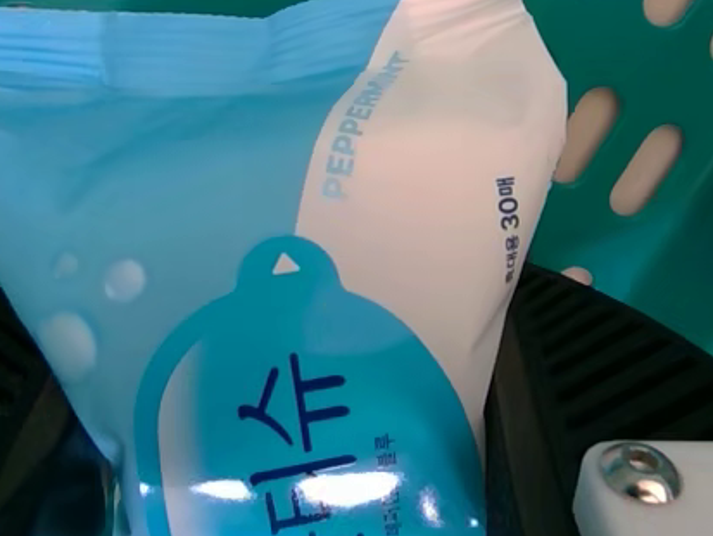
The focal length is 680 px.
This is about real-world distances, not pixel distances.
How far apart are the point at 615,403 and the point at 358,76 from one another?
5.4cm

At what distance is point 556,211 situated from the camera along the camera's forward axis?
146mm

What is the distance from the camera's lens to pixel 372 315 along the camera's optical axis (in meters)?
0.089

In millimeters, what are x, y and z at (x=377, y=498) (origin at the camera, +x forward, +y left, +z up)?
(93, -3, -31)

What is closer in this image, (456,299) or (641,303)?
(456,299)

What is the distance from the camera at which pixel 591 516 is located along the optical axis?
0.065 meters

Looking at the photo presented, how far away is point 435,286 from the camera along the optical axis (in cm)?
9.0

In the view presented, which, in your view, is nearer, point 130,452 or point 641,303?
point 130,452

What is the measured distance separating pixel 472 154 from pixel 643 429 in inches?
1.53

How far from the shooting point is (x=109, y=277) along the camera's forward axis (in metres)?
0.084

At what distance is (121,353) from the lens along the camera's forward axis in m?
0.086

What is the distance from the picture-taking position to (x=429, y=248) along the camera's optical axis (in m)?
0.088

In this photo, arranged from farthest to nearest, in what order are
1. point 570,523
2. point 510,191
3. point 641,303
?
1. point 641,303
2. point 510,191
3. point 570,523

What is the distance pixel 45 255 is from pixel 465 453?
61mm

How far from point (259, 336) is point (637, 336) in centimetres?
5.2

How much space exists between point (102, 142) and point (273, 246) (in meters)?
0.026

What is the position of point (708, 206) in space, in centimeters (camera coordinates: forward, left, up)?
(14.6, -7.7, 1.3)

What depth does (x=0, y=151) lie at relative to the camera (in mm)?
84

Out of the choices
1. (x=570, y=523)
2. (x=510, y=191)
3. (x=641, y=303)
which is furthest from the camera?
(x=641, y=303)

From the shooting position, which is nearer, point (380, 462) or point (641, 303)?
point (380, 462)

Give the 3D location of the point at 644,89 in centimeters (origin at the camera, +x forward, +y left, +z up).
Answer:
(13.6, -5.9, 3.7)

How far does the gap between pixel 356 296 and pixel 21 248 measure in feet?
0.139

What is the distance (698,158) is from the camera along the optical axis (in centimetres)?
14.4
